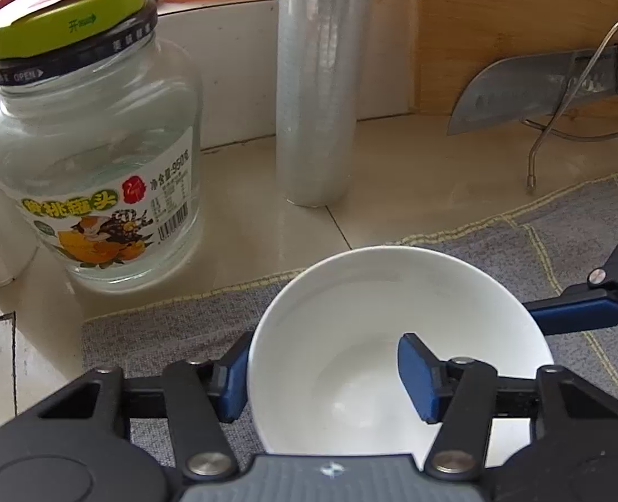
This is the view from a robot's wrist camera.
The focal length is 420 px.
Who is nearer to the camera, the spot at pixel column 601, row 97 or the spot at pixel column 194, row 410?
The spot at pixel column 194, row 410.
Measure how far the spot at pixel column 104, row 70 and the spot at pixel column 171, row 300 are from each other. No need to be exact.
5 in.
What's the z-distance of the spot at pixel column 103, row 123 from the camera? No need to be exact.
6 in.
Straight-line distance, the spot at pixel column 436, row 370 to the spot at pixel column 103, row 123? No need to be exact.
6 in.
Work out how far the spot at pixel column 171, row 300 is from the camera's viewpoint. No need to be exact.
8 in.
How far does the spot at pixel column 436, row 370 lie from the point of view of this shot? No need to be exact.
4 in.
